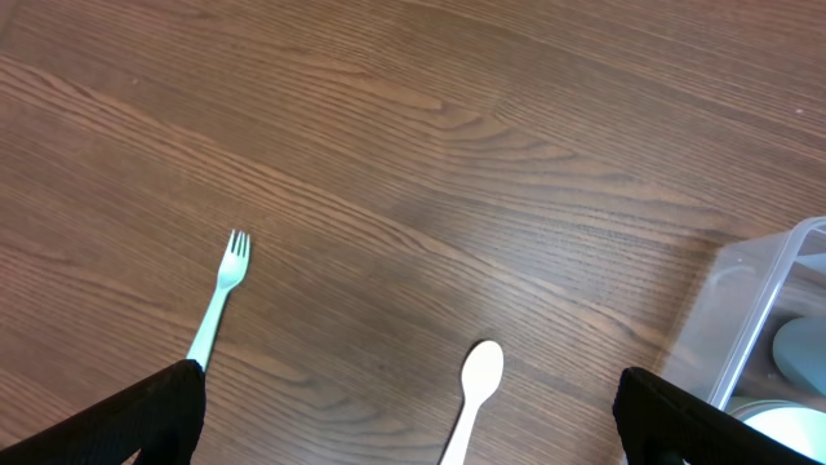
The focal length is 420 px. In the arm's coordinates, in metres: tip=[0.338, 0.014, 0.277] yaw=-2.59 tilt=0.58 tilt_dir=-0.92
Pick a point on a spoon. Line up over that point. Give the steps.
Spoon: pixel (483, 367)
Spot straight below the gripper: (432, 309)
Error right in the image ≈ 0.044 m
Error up in the image ≈ -0.049 m
Image right, in the arm's axes = (cos(yaw), sin(yaw)) = (cos(-2.59), sin(-2.59)) = (-0.852, -0.524)
Image up, in the arm's axes = (-sin(yaw), cos(yaw)) = (0.524, -0.852)
Move = error right × image right + error up × image up = 0.044 × (-0.852, -0.524) + (-0.049) × (0.524, -0.852) = (-0.063, 0.019) m
New position = tip + move = (0.338, 0.014) + (-0.063, 0.019) = (0.275, 0.033) m
Length of the move = √((-0.063)² + 0.019²) = 0.066 m
Lined up to begin with (within 0.02 m)? 0.066 ≥ 0.02, so no
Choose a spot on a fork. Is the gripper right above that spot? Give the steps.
Fork: pixel (236, 256)
Spot straight below the gripper: (432, 309)
Error right in the image ≈ -0.183 m
Error up in the image ≈ 0.047 m
Image right, in the arm's axes = (cos(yaw), sin(yaw)) = (cos(-2.59), sin(-2.59)) = (-0.852, -0.524)
Image up, in the arm's axes = (-sin(yaw), cos(yaw)) = (0.524, -0.852)
Move = error right × image right + error up × image up = -0.183 × (-0.852, -0.524) + 0.047 × (0.524, -0.852) = (0.181, 0.056) m
New position = tip + move = (0.338, 0.014) + (0.181, 0.056) = (0.519, 0.070) m
Length of the move = √(0.181² + 0.056²) = 0.189 m
Lined up (within 0.02 m)? 0.189 ≥ 0.02, so no
